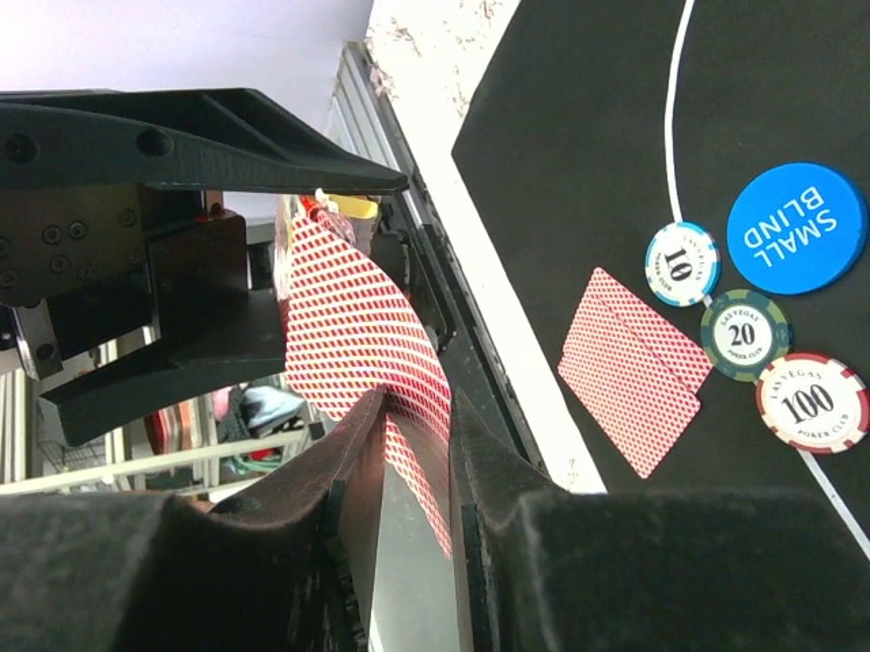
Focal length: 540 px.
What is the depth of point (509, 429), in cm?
40.9
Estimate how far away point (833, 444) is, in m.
0.20
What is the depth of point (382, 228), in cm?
54.3
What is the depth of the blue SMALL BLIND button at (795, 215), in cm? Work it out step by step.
Actual span ≈ 5.0 cm
Edges: (795, 163), (795, 294)
Span in the image = 294 − 163 = 131 px
Distance from the camera = focal length × actual span ÷ span in the image = 540 × 5.0 ÷ 131 = 20.6 cm
